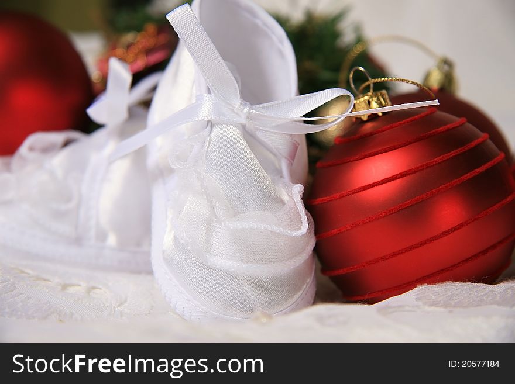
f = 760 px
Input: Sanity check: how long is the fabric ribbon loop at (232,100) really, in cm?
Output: Lengthwise, the fabric ribbon loop at (232,100) comes in at around 9.1 centimeters.
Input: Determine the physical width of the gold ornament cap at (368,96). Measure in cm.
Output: The real-world width of the gold ornament cap at (368,96) is close to 1.1 centimeters.
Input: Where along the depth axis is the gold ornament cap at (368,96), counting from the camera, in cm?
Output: The z-distance from the camera to the gold ornament cap at (368,96) is 22.5 centimeters.
